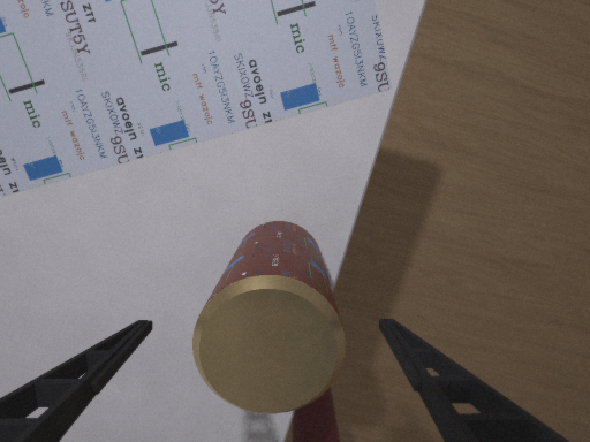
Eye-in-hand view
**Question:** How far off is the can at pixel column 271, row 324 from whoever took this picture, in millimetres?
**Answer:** 135 mm

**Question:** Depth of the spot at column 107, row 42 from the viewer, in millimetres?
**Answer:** 225 mm

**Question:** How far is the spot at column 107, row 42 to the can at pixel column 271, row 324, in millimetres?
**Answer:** 222 mm

